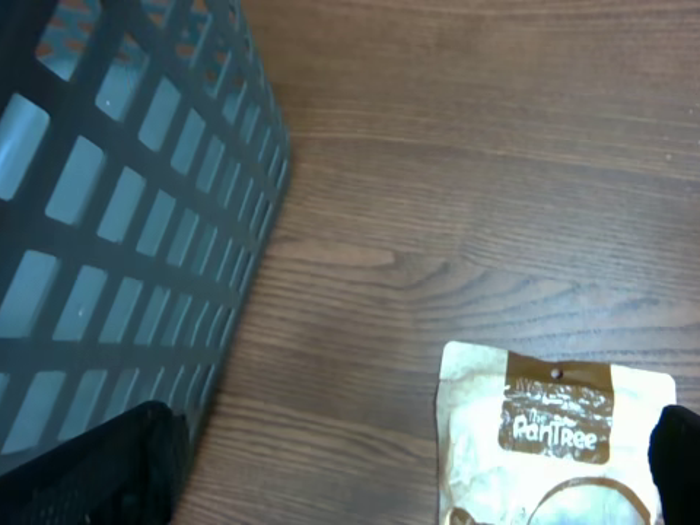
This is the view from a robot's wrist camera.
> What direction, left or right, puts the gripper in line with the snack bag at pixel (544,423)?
right
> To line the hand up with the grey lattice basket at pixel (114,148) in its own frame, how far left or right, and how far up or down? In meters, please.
0.101 to the left; 0.036 up
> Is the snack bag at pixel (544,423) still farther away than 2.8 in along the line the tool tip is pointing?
yes
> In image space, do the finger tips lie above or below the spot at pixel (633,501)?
above
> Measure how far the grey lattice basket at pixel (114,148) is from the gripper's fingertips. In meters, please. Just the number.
0.142
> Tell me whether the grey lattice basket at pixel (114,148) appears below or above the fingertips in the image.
above
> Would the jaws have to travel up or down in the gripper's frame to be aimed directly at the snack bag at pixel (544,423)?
down
